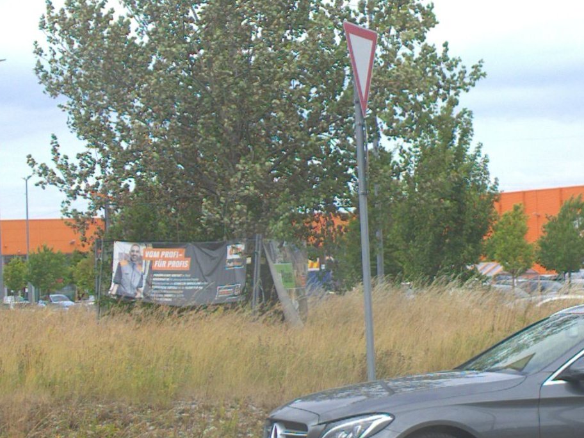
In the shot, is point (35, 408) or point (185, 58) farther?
point (185, 58)

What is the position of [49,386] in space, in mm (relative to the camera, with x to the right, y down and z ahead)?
(-2375, 1631, 21431)

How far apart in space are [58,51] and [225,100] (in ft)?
9.40

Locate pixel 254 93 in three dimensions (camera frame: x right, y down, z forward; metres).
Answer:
(-0.56, -1.85, 32.42)

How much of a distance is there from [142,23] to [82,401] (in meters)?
12.7

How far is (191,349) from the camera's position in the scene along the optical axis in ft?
73.2

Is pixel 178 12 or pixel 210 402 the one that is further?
pixel 178 12

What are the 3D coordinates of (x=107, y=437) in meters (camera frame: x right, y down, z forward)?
(-1.70, 2.00, 20.21)

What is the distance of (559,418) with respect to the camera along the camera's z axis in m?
13.3

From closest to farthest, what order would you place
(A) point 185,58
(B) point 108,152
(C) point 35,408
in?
1. (C) point 35,408
2. (A) point 185,58
3. (B) point 108,152

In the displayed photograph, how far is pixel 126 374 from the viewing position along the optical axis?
2164 centimetres

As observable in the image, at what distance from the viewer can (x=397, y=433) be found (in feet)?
42.7

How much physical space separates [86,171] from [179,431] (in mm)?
15308

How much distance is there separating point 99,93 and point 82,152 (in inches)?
70.8

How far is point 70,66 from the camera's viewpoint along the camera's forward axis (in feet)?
115

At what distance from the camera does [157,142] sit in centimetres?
3237

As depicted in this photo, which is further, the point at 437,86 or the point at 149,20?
the point at 149,20

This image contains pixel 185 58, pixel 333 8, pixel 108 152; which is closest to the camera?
pixel 185 58

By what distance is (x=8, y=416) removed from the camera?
20790 millimetres

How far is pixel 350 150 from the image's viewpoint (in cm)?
3504

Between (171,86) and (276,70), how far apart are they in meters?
2.23

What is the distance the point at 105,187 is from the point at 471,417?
20.9m

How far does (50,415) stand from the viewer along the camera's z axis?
67.8ft
